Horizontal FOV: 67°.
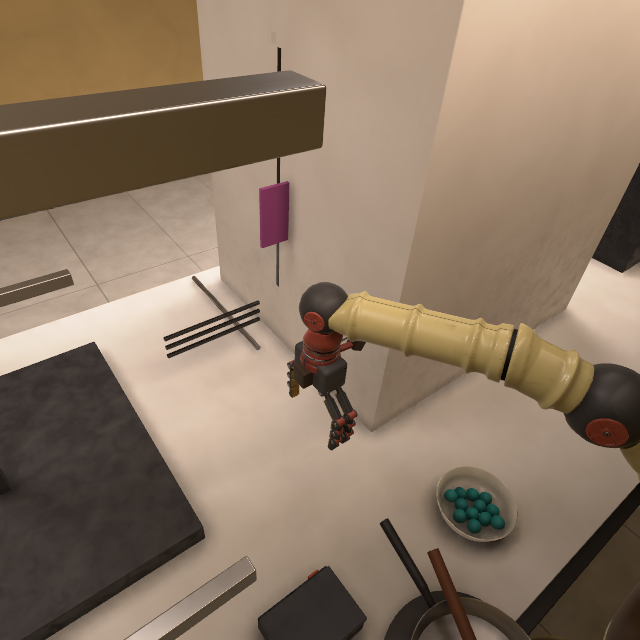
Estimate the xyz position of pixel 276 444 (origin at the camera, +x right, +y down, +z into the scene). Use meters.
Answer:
(-0.111, 0.317, 1.227)

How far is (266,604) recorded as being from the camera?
945 millimetres

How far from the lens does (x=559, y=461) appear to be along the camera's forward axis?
1.242m

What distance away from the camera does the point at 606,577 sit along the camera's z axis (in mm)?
1794

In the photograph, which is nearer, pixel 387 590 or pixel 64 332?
pixel 387 590

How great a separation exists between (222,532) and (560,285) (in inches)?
49.34

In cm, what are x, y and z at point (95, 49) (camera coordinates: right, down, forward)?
(-158.5, -190.9, 340.4)

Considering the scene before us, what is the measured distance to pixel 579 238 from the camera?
1429mm

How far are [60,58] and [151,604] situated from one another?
11.945 ft

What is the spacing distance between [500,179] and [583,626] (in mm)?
1604

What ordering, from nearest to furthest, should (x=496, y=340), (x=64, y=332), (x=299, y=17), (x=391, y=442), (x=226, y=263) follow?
(x=496, y=340) → (x=299, y=17) → (x=391, y=442) → (x=64, y=332) → (x=226, y=263)

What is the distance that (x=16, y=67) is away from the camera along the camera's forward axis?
3189 millimetres

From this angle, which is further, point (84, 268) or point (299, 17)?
point (84, 268)

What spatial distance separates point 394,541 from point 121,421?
705 millimetres

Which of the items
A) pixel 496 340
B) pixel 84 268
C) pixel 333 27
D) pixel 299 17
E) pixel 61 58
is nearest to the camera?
pixel 496 340

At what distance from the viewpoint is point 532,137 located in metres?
0.954

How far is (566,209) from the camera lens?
1252 millimetres

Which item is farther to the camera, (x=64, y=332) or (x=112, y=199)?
(x=112, y=199)

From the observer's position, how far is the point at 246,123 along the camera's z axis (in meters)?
0.208

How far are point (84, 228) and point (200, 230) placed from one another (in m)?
0.807

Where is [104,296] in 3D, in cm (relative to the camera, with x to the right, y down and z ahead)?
(-127.7, -13.9, 285.8)

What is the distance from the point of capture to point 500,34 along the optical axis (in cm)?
73.3

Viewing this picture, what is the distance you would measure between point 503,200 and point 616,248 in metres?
1.214
